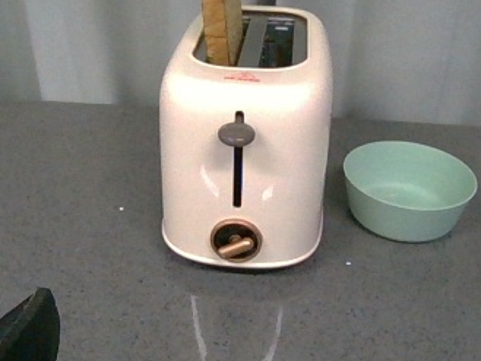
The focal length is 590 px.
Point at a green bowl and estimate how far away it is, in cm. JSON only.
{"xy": [411, 190], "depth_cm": 58.0}
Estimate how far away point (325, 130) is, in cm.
42.0
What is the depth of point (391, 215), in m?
0.497
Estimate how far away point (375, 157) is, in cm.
58.2
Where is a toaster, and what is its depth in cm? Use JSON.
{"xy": [244, 127], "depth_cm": 38.5}
